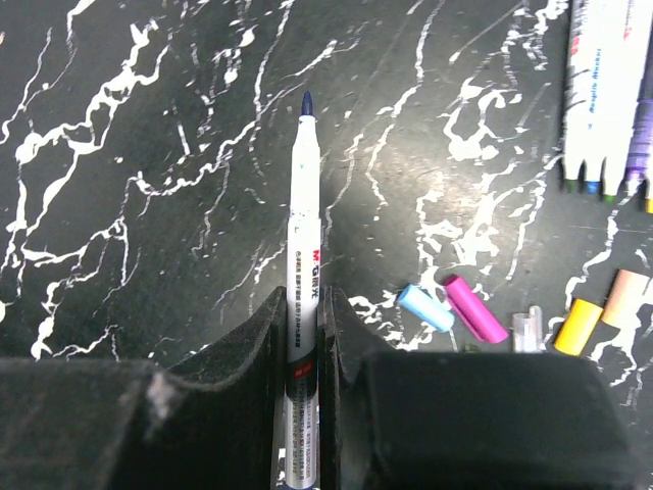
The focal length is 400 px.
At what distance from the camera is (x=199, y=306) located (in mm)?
240

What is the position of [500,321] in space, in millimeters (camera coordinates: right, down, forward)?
(97, 41, 225)

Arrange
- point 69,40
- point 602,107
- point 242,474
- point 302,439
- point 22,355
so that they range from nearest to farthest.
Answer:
point 242,474 < point 302,439 < point 602,107 < point 69,40 < point 22,355

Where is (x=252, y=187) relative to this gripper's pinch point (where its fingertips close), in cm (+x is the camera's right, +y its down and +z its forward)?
(-3.4, -5.2, 7.9)

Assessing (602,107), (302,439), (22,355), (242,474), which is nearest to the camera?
(242,474)

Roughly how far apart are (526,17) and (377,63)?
8.0 centimetres

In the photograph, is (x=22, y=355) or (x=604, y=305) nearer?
(x=604, y=305)

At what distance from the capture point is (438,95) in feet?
0.702

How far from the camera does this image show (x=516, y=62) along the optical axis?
20.8 centimetres

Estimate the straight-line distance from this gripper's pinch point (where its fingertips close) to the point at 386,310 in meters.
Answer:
0.093

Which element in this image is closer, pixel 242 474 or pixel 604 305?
pixel 242 474

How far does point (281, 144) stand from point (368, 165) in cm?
5.0

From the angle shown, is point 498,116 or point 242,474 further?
point 498,116

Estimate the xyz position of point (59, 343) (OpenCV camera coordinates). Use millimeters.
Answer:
(-169, 60, 251)

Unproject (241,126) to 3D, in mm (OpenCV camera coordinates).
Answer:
(-48, -69, 225)

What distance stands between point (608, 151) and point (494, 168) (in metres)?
0.055

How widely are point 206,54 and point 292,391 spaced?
7.46 inches

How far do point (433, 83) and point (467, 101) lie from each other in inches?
0.82

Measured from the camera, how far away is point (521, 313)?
222 mm

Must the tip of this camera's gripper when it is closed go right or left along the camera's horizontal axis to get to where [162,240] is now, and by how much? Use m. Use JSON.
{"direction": "left", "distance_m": 0.089}

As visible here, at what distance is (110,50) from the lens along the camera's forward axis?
0.744 feet

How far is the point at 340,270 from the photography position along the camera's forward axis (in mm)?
229

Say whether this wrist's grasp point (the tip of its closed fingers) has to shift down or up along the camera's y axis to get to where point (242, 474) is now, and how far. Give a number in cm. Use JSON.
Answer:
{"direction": "down", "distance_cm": 1.8}

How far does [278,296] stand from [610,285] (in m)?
0.193

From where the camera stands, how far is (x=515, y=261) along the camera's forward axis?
0.723ft

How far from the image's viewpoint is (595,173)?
0.204 meters

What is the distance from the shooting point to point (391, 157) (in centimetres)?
22.0
